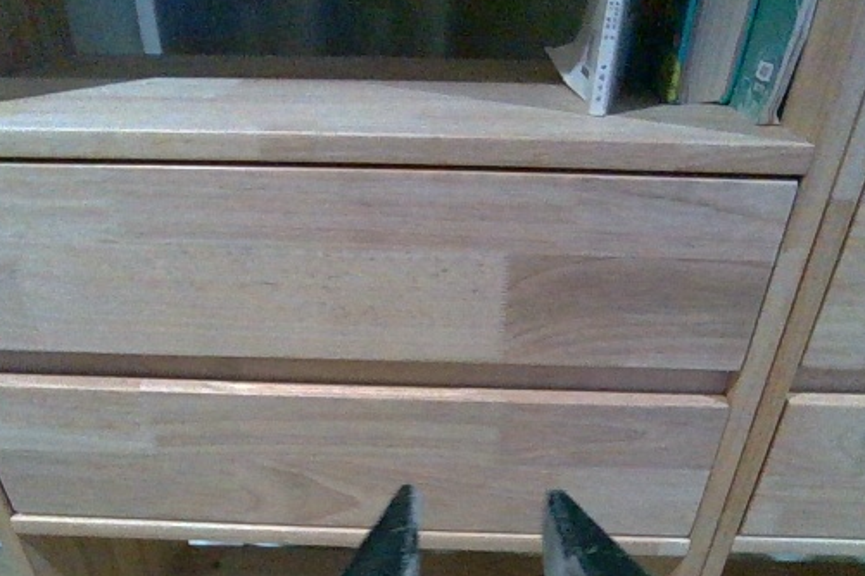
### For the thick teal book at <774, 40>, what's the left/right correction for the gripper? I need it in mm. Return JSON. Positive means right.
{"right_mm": 207}

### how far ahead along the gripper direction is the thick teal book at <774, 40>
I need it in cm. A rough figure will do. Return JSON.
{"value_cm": 37}

